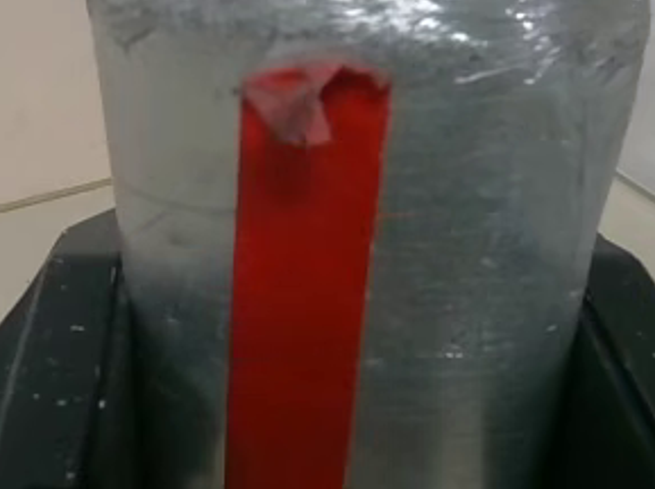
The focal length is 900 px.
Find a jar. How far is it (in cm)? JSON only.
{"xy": [359, 200], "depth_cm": 6.0}
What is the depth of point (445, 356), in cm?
6.4
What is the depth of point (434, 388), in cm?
6.5
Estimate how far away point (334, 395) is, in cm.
6.4
